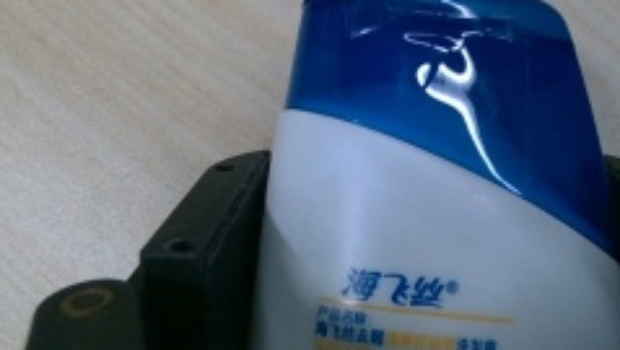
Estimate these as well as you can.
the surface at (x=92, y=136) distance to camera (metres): 0.12
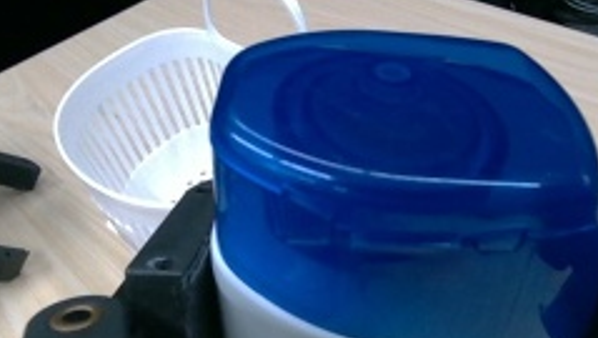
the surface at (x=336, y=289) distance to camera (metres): 0.07
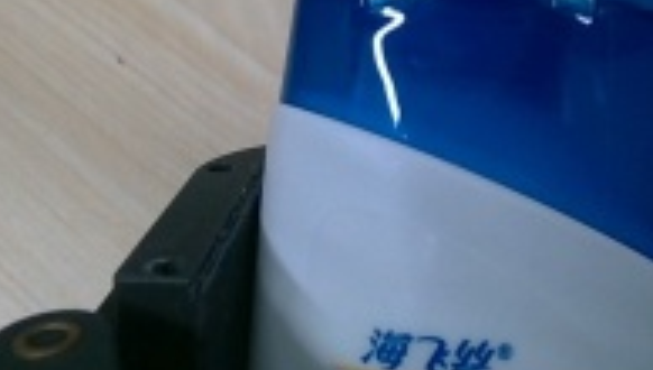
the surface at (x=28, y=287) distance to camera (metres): 0.17
